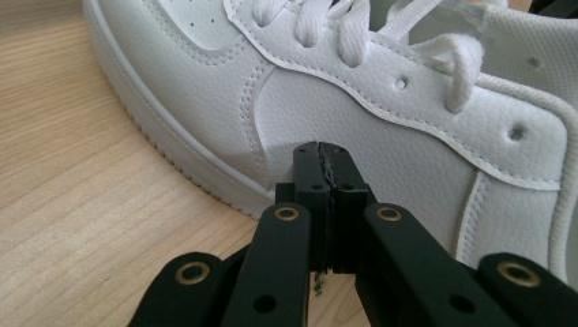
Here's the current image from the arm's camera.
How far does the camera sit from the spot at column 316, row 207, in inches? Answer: Approx. 3.2 inches.
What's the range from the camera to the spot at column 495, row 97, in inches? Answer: Approx. 3.5 inches.
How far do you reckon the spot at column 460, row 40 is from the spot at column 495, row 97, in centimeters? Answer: Approx. 2.0 centimeters.
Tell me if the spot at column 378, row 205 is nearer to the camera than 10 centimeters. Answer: Yes.
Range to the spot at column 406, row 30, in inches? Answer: Approx. 3.9 inches.
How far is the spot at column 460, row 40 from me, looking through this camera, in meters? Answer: Approx. 0.087 meters.
